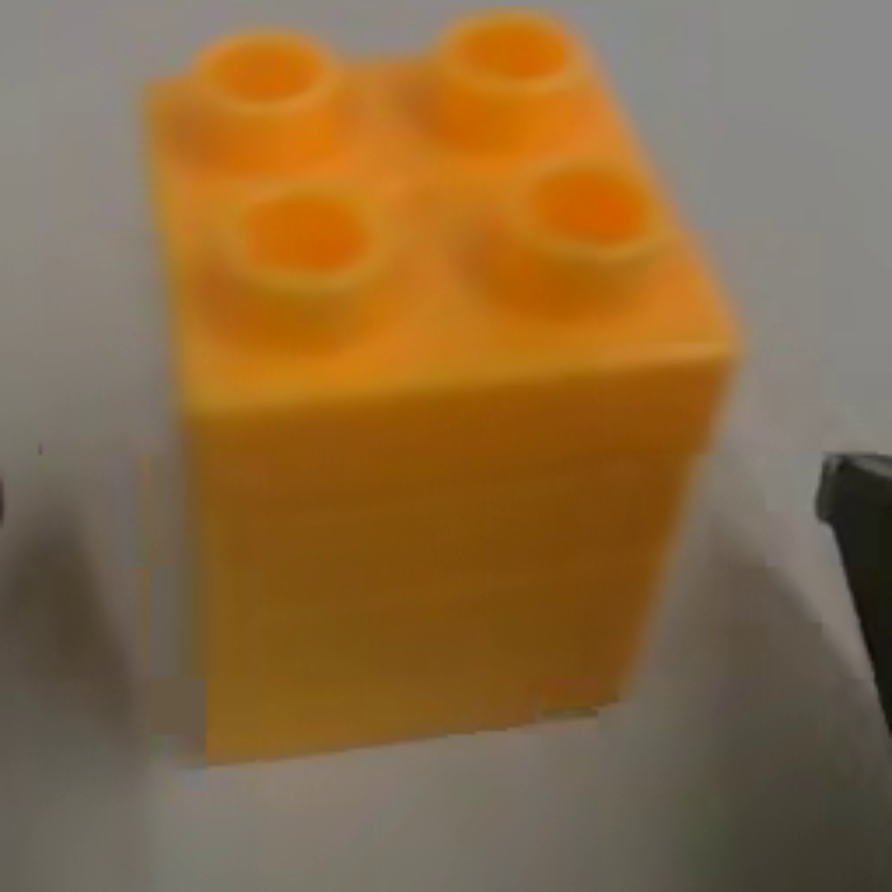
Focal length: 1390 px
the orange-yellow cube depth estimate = 8.0 centimetres.
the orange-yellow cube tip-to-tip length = 4.8 centimetres.
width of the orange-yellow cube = 3.1 centimetres.
